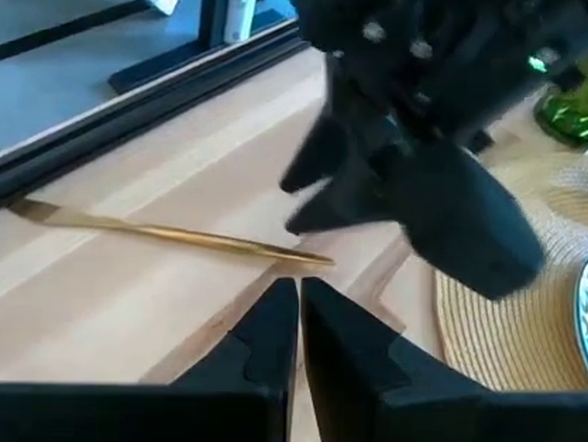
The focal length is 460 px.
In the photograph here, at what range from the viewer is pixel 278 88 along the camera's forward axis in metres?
0.385

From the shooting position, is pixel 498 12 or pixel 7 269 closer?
pixel 498 12

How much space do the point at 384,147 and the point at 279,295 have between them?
95mm

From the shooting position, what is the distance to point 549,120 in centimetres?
42.4

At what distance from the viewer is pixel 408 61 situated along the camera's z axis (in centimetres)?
16.4

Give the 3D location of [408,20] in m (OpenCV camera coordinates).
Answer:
(0.037, -0.065, 0.151)

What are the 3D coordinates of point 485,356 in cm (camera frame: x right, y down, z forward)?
(11.3, 8.0, 27.8)

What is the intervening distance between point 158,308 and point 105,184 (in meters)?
0.097

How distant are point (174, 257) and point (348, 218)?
11.5cm

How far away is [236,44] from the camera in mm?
384

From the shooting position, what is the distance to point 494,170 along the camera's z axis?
379 mm

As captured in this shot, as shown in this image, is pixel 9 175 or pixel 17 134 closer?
pixel 9 175

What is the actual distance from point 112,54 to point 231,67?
48.90 inches

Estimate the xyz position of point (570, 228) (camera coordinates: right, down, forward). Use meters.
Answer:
(0.207, 0.005, 0.358)

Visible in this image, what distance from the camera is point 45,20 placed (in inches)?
57.30

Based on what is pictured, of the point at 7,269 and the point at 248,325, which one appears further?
the point at 7,269

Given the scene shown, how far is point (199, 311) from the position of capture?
0.257 m

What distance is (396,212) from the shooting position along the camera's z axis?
0.484 feet

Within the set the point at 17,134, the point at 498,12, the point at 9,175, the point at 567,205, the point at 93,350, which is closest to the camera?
the point at 498,12

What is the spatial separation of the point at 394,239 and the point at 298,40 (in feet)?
0.708

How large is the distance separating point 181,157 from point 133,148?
0.112ft

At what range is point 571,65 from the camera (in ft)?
0.559

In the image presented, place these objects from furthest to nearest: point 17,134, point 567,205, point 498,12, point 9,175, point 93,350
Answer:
point 17,134, point 567,205, point 9,175, point 93,350, point 498,12
